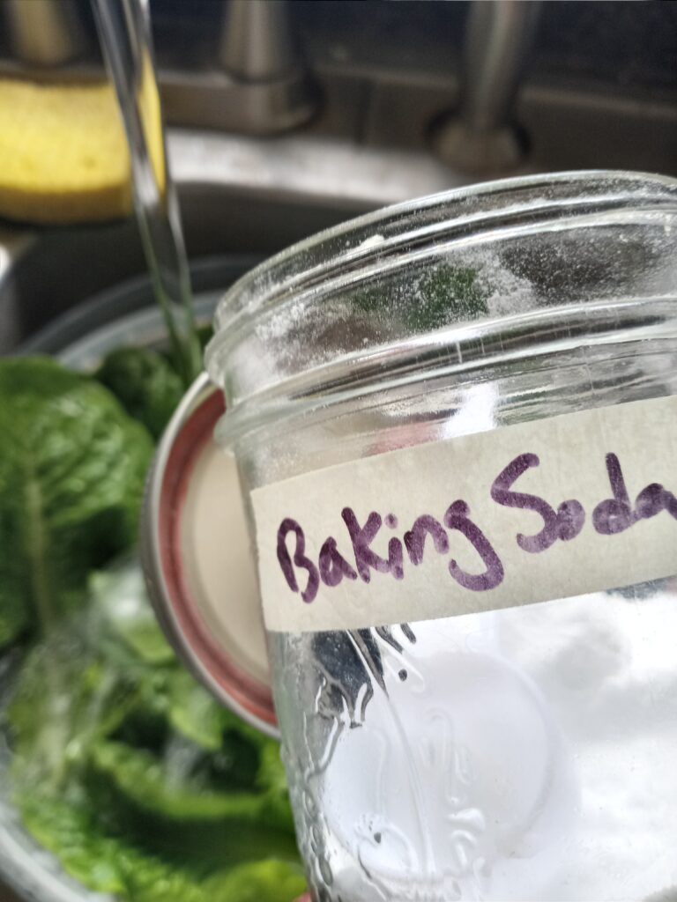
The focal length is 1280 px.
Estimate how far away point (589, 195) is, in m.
0.177
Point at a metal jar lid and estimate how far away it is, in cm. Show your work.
Pixel: (207, 560)
Opposite edges: (190, 387), (250, 722)
Size in the image = √((250 - 190)² + (722 - 387)²) = 340 px
Actual size ≈ 6.3 cm
Distance = focal length · actual size / size in the image = 1280 · 6.3 / 340 = 23.7 cm
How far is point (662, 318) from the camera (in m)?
0.176
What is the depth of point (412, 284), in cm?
17.7
